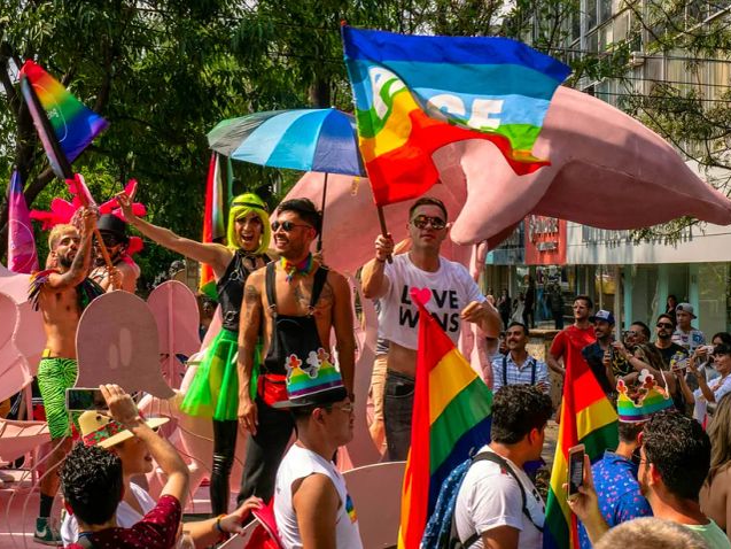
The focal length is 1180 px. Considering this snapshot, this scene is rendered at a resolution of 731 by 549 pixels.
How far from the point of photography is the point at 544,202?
294 inches

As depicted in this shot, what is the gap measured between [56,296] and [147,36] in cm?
611

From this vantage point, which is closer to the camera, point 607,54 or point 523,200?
point 523,200

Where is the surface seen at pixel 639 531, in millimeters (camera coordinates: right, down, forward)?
(531, 497, 2285)

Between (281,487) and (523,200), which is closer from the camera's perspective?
(281,487)

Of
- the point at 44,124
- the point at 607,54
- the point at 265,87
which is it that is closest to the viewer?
the point at 44,124

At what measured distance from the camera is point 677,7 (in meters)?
12.9

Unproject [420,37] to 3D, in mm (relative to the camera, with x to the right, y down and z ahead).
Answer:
(287, -1233, 6135)

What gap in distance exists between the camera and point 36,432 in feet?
23.5

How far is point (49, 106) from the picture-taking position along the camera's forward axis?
22.5ft

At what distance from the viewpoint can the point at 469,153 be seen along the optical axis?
754 cm

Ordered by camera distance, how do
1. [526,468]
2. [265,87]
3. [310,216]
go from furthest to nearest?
1. [265,87]
2. [310,216]
3. [526,468]

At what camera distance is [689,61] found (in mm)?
14514

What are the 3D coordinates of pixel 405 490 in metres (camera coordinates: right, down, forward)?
(0.15, 0.81, 4.43)

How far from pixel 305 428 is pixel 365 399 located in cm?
363

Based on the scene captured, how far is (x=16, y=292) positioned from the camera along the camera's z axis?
26.4 feet

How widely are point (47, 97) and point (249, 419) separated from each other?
260 centimetres

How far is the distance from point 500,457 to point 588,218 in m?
4.06

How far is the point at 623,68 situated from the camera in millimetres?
17388

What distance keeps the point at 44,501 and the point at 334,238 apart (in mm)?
2755

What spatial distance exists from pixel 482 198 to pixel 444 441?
2.89 meters

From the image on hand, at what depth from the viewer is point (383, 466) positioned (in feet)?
17.7

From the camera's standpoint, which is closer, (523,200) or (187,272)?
(523,200)
